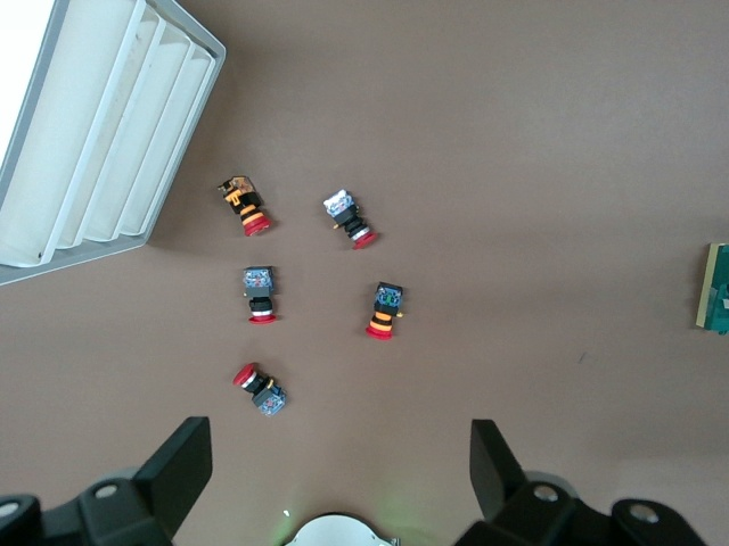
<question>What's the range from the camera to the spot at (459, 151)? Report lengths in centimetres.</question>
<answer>58.7 cm</answer>
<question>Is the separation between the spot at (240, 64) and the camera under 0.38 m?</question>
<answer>no</answer>
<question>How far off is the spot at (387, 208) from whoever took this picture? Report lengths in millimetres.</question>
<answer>603 mm</answer>
